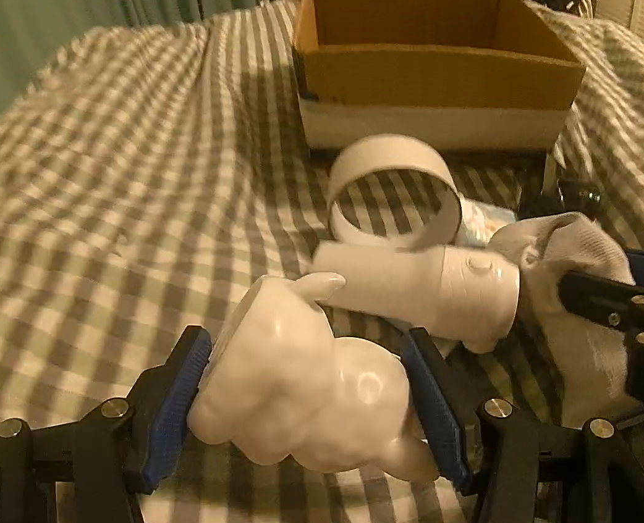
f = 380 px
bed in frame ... true
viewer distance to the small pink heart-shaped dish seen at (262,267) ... no small pink heart-shaped dish visible
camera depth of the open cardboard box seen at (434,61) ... 8.0 inches
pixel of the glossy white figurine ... (308,389)
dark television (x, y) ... no dark television in view
